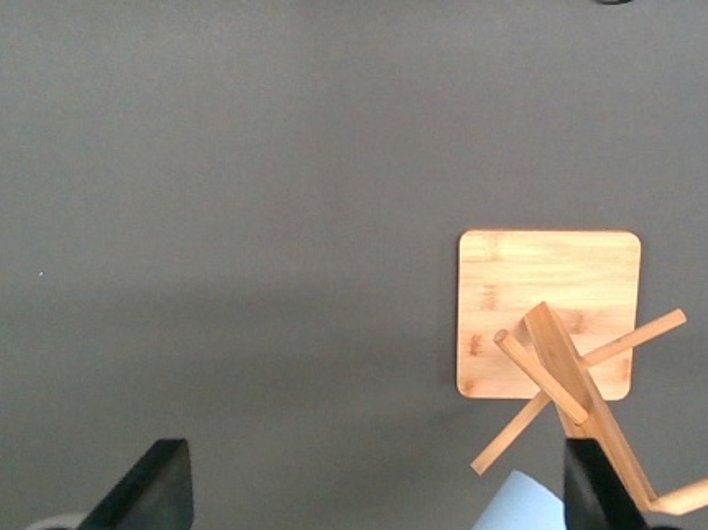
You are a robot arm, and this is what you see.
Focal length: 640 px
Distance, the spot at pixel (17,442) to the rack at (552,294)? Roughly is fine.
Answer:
approx. 56 cm
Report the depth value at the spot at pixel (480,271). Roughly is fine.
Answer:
approx. 57 cm
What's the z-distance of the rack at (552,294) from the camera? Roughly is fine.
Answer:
approx. 57 cm
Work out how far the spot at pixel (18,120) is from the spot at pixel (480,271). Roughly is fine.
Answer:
approx. 44 cm
